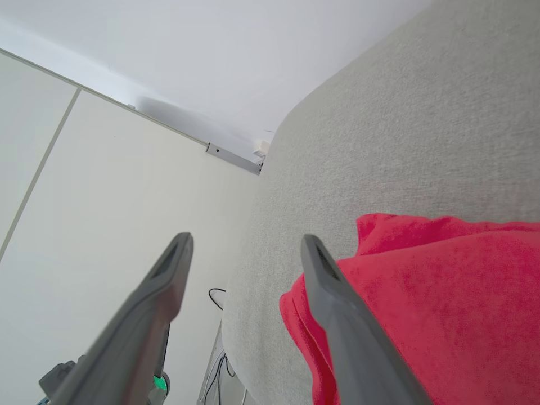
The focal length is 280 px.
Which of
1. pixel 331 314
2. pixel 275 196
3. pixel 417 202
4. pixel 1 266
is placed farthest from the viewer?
pixel 1 266

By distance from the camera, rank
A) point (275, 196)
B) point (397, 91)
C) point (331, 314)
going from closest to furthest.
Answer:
point (331, 314) < point (397, 91) < point (275, 196)

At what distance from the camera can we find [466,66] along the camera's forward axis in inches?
8.87

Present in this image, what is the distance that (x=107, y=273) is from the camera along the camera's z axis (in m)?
0.787

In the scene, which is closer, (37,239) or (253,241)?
(253,241)

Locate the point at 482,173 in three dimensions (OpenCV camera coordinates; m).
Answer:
(0.131, -0.018, 0.177)

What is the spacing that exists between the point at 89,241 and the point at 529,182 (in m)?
0.916

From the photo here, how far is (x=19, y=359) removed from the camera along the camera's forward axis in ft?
2.252

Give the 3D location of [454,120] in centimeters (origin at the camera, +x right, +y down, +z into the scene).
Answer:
(13.6, -6.0, 21.1)

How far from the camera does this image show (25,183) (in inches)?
28.05

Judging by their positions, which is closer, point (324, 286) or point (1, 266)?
point (324, 286)

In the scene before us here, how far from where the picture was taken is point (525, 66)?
0.183 metres

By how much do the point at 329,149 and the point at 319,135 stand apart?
0.053m

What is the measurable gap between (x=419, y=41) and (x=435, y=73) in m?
0.072

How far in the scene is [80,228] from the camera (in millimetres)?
767

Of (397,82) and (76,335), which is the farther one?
(76,335)

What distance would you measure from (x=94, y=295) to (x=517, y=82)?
954 millimetres

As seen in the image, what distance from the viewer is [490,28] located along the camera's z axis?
0.222m

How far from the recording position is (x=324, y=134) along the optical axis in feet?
1.283

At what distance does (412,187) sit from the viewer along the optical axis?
0.219 meters

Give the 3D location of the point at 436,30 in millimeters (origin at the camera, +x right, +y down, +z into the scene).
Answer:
(167, -173, 282)

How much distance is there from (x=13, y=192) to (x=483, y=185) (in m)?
0.982

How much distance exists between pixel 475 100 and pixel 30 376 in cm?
108.5
